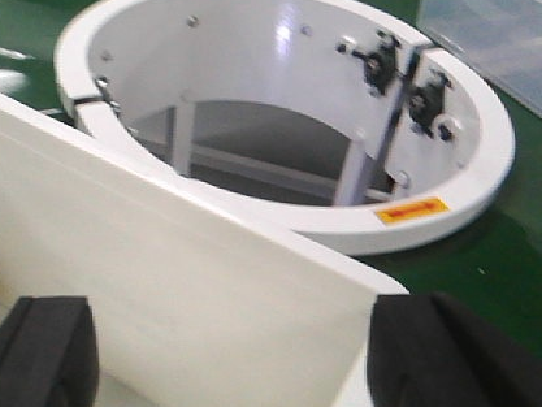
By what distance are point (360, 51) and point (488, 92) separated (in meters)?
0.26

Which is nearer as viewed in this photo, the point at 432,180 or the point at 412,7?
the point at 432,180

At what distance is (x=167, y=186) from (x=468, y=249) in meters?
0.46

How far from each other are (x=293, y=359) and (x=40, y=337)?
0.32m

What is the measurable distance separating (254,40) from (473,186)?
565mm

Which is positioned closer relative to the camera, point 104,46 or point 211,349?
point 211,349

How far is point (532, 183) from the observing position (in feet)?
2.82

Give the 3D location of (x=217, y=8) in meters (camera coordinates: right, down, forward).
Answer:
(-0.095, -0.349, 1.135)

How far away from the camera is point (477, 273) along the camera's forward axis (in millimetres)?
714

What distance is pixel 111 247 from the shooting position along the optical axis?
0.45 metres

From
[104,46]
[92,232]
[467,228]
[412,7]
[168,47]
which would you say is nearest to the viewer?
[92,232]

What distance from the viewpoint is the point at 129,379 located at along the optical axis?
527 millimetres

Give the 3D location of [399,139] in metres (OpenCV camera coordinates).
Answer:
(0.216, -0.107, 1.100)

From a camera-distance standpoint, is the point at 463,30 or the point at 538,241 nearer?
the point at 538,241

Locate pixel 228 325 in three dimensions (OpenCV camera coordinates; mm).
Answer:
(-29, 81, 430)

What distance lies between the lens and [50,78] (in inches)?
35.23

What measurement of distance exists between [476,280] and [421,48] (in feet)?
1.57

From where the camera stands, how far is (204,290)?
423mm

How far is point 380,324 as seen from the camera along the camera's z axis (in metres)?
0.11

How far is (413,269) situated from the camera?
0.70 meters

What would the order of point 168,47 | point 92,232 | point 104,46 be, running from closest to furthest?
1. point 92,232
2. point 104,46
3. point 168,47

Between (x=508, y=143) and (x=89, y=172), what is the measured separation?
23.78 inches

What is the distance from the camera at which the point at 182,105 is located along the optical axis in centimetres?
114.2
